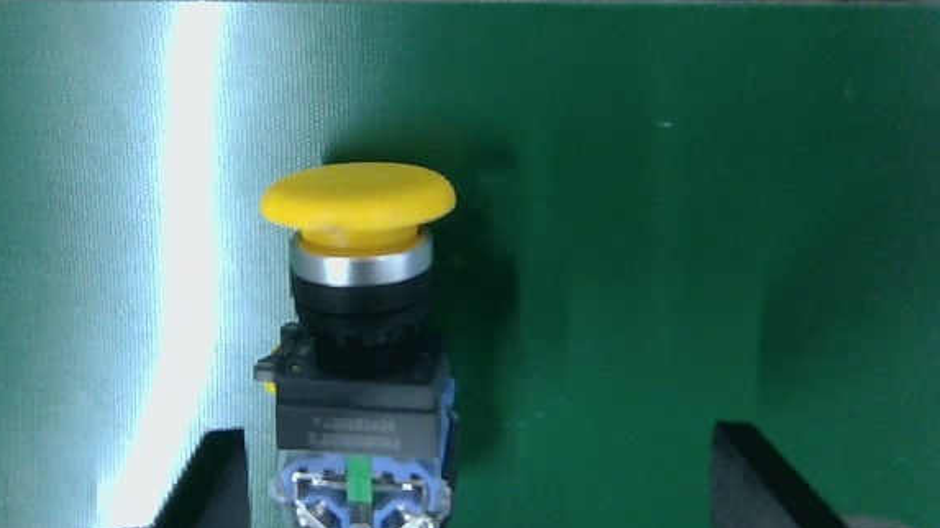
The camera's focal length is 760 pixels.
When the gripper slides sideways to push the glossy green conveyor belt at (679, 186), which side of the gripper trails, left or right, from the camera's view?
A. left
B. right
A. left
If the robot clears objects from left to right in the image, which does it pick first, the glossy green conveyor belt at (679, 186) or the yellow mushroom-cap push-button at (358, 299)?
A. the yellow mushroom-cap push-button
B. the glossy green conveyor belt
A. the yellow mushroom-cap push-button
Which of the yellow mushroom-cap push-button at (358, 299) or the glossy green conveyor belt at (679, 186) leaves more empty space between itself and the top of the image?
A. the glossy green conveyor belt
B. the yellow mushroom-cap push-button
B. the yellow mushroom-cap push-button
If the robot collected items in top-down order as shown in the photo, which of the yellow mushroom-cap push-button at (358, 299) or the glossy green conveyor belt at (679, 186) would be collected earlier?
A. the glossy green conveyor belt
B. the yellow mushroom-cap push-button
A. the glossy green conveyor belt
